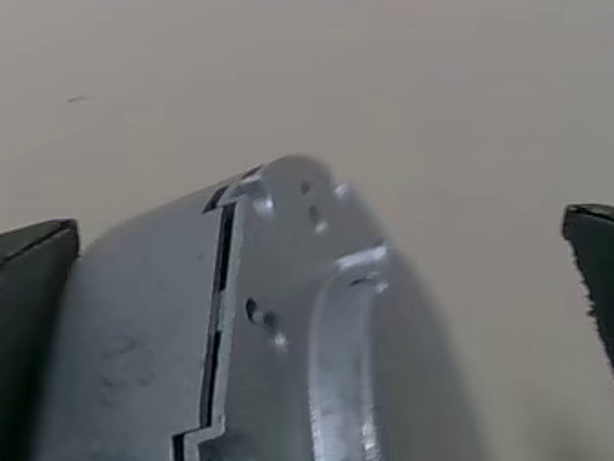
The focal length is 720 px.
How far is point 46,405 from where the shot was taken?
7.8cm

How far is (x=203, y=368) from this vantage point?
0.238 ft

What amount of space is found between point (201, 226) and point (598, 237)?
0.175ft

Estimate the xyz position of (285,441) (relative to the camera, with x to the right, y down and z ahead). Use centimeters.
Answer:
(-0.2, 2.1, 7.4)

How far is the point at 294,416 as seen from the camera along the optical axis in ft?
0.251

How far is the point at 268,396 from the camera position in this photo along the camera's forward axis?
0.075 metres

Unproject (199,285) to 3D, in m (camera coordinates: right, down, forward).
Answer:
(-0.012, 0.006, 0.079)

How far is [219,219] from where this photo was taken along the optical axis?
0.085 meters

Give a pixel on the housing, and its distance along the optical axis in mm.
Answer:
[263,405], 74 mm

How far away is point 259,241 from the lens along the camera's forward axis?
84mm

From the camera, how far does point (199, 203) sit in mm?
89

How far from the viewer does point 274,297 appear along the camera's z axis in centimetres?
8.2

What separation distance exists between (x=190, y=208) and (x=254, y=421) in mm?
28

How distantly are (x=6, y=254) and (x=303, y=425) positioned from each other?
3.7 centimetres

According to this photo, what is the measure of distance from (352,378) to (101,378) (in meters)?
0.027
